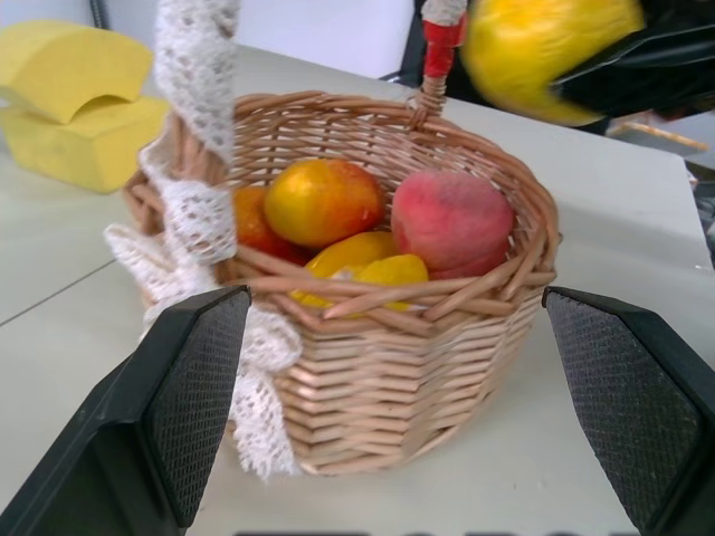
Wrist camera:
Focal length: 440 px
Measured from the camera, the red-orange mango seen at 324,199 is 23.9cm away.
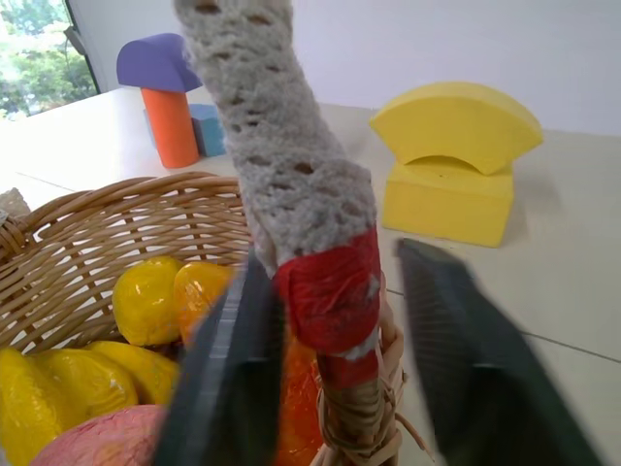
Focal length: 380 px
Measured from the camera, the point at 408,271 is 8.5cm away.
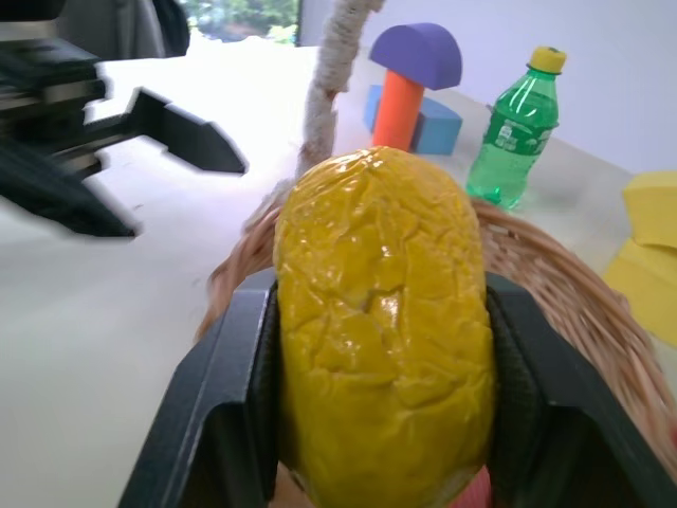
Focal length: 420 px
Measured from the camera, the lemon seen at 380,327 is 6.5cm away.
